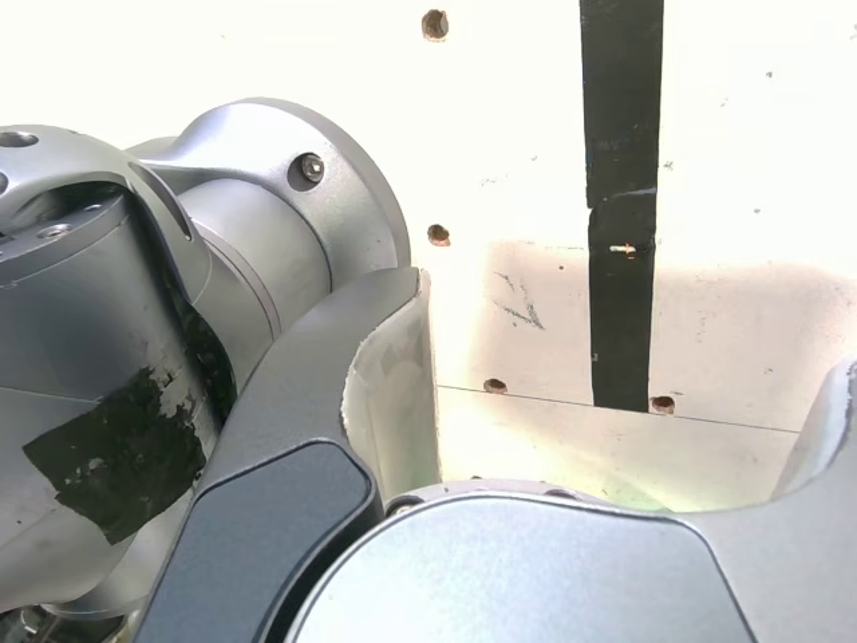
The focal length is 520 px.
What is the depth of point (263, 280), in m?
0.159
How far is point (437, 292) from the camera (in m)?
0.204
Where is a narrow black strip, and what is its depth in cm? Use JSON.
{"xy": [623, 30], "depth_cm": 13.3}
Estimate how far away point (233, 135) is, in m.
0.179
